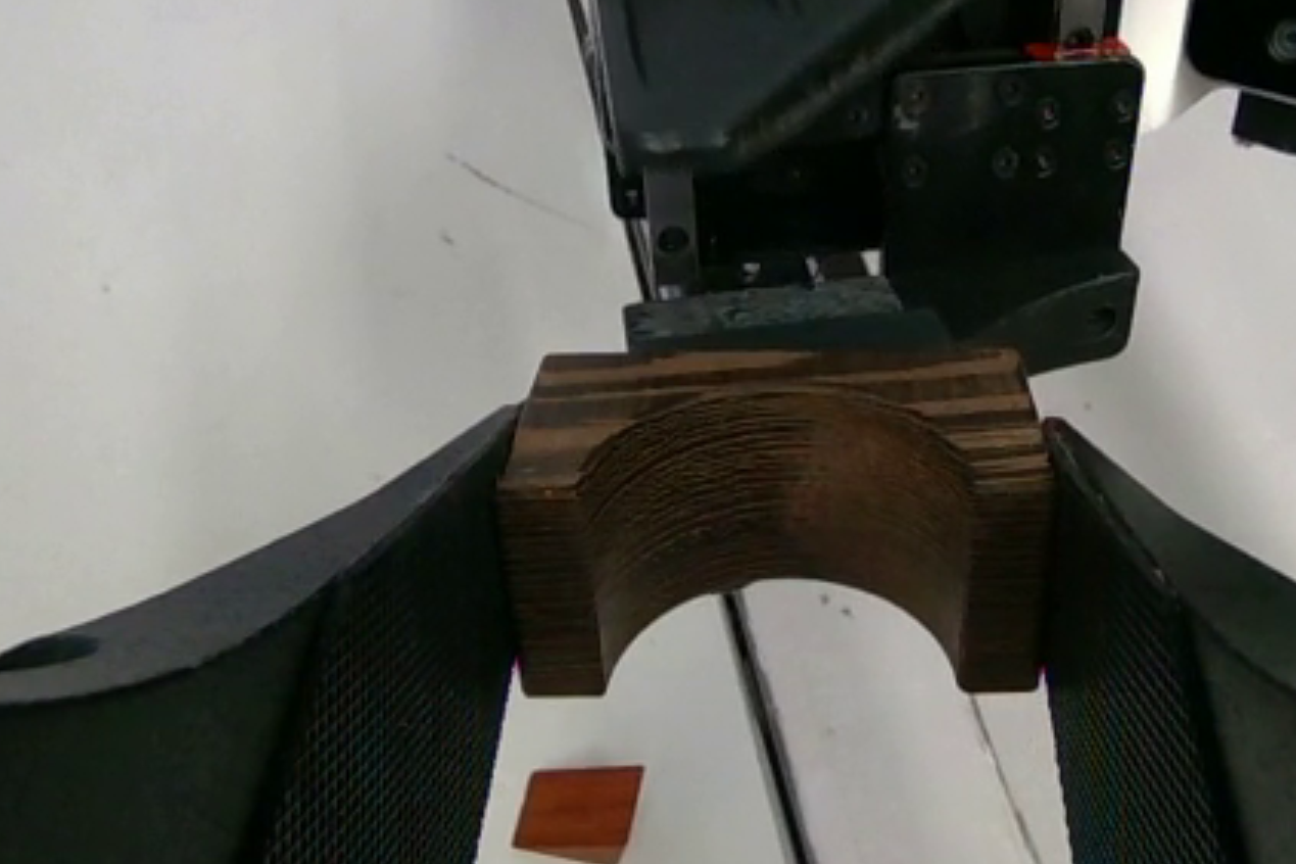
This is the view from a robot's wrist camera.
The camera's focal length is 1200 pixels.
Taking image rows numbered from the bottom, is the row of the dark brown wooden arch block located at (666, 479) minus the row of the small reddish-brown rectangular wooden block located at (577, 810) negative or positive?
positive
Using screen coordinates where y increases downward, is the dy needed to move a cursor from the small reddish-brown rectangular wooden block located at (577, 810) to the dark brown wooden arch block located at (666, 479) positive or negative?
negative
